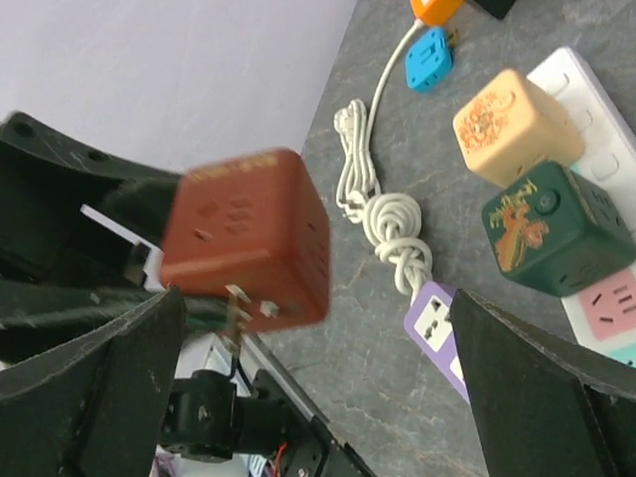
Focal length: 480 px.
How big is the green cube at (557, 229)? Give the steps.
True size ≈ 7.7 cm
Edges: (498, 263), (611, 199)
Size in the image = √((611 − 498)² + (263 − 199)²) = 130 px
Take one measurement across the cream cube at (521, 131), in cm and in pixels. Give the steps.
True size ≈ 7.4 cm
Edges: (477, 173), (555, 100)
Size in the image = √((555 − 477)² + (173 − 100)²) = 107 px
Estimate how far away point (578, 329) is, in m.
0.285
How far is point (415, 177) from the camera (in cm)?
50.7
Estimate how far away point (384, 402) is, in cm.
44.7
